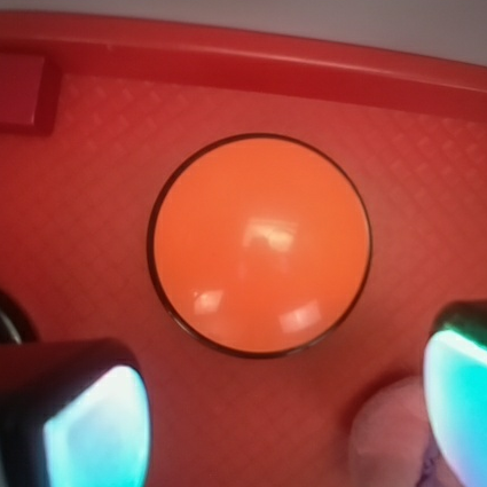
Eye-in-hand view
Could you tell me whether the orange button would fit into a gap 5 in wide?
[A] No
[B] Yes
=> [B]
